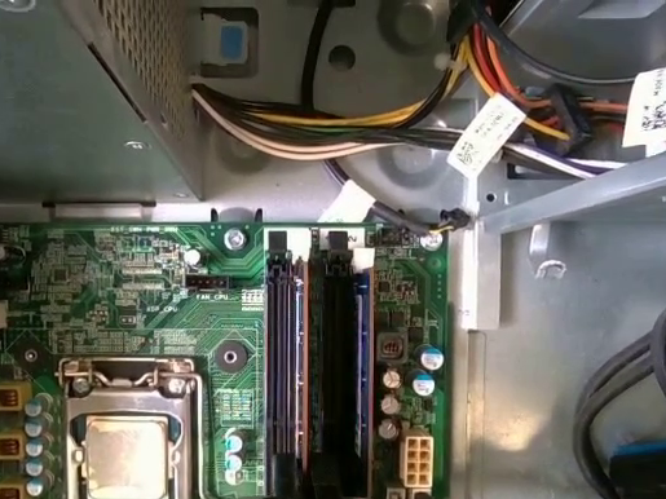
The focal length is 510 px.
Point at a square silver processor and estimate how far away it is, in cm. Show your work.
Pixel: (126, 446)
Endpoints: (85, 459), (168, 459)
Apparent span = 168 - 85 = 83 px
Physical span ~ 3.0 cm
Distance = focal length * physical span / apparent span = 510 * 3.0 / 83 = 18.4 cm
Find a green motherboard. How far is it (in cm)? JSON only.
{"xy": [62, 382], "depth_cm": 19.0}
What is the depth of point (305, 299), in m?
0.164
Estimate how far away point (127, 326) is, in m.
0.191
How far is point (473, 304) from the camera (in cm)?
19.4
